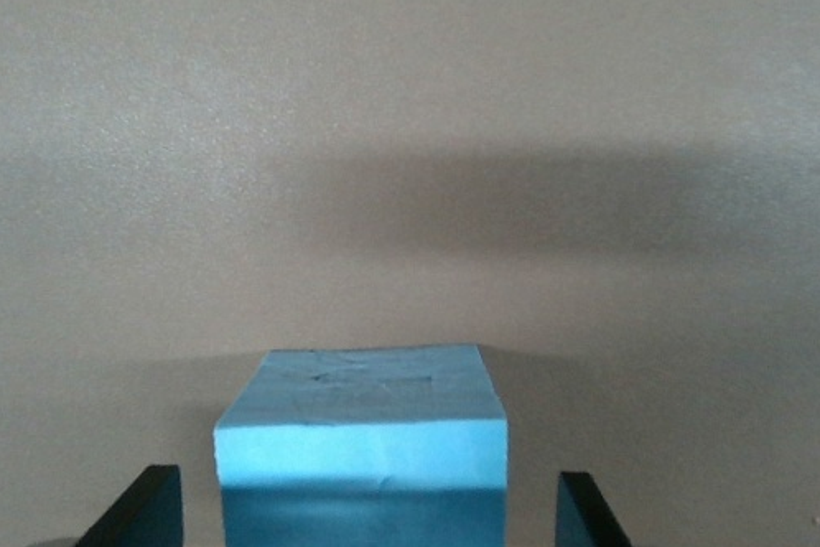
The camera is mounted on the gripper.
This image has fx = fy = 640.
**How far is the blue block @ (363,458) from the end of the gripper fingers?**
Roughly 1.6in.

